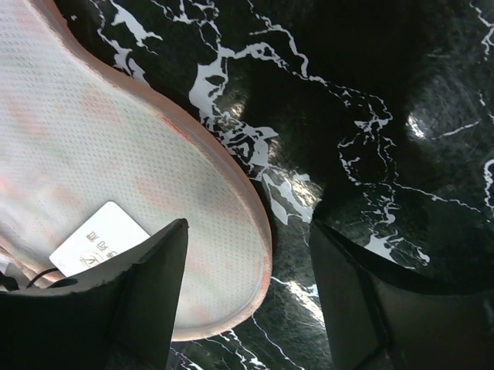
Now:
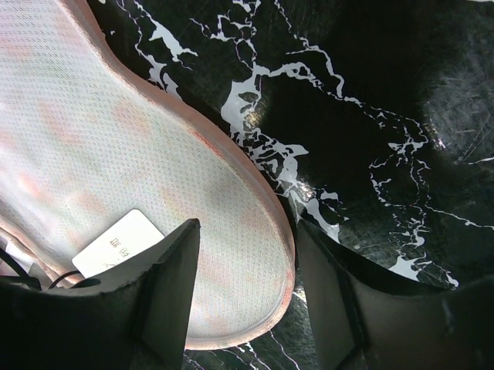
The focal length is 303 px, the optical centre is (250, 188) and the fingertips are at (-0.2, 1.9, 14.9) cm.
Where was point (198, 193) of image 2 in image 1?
[172, 181]
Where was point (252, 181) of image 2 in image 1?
[223, 165]
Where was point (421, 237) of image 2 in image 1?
[392, 215]
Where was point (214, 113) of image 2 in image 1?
[182, 98]
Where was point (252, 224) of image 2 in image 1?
[227, 210]
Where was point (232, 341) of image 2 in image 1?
[215, 329]
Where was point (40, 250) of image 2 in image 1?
[16, 249]
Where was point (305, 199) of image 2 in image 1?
[277, 182]
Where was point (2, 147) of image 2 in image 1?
out of view
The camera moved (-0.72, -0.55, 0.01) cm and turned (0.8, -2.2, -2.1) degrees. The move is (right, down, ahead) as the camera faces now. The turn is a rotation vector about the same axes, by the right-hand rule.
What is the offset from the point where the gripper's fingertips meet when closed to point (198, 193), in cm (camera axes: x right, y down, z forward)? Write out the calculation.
In image 1: (172, 181)
Lens distortion: small
With the camera's turn undone = (172, 181) rotated by (-0.8, 2.2, 2.1) degrees = (185, 183)
Shift in x = 185 - 198 = -13 px
Pixels from centre = 185 - 250 = -65 px
Depth = (focal length * move right - pixels from centre * move ahead) / shift = (303 * (-0.72) - (-65) * 0.01) / (-13) = (-218.16 - (-0.65)) / (-13) = -217.51 / (-13) = 16.7 cm
Right of the camera = (x - centre x) * depth / focal length = (198 - 250) * 16.7 / 303 = -2.9 cm
Down from the camera = (y - centre y) * depth / focal length = (193 - 188) * 16.7 / 303 = 0.3 cm
From the fingertips = (right, down, depth) - fingertips = (-2.9, 0.3, 16.7) - (-0.2, 1.9, 14.9) = (-2.7, -1.6, 1.8) cm
Is that point where the fingertips would close? no
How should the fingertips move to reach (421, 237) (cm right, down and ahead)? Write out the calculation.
In image 1: (392, 215)
Lens distortion: small
With the camera's turn undone = (392, 215) rotated by (-0.8, 2.2, 2.1) degrees = (405, 225)
Shift in x = 405 - 421 = -16 px
Pixels from centre = 405 - 250 = 155 px
Depth = (focal length * move right - pixels from centre * move ahead) / shift = (303 * (-0.72) - 155 * 0.01) / (-16) = (-218.16 - 1.55) / (-16) = -219.71 / (-16) = 13.7 cm
Right of the camera = (x - centre x) * depth / focal length = (421 - 250) * 13.7 / 303 = 7.7 cm
Down from the camera = (y - centre y) * depth / focal length = (237 - 188) * 13.7 / 303 = 2.2 cm
From the fingertips = (right, down, depth) - fingertips = (7.7, 2.2, 13.7) - (-0.2, 1.9, 14.9) = (7.9, 0.3, -1.2) cm
Is that point where the fingertips would close? no
